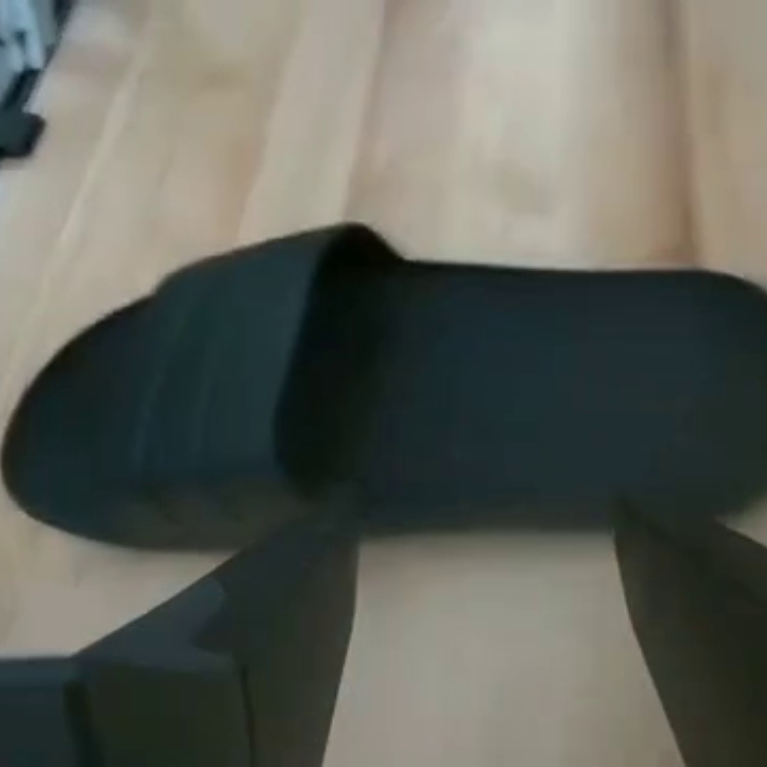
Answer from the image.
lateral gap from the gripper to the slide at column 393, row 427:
left: 2.2 cm
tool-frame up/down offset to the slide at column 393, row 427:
down: 2.8 cm
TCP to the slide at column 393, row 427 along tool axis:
9.1 cm
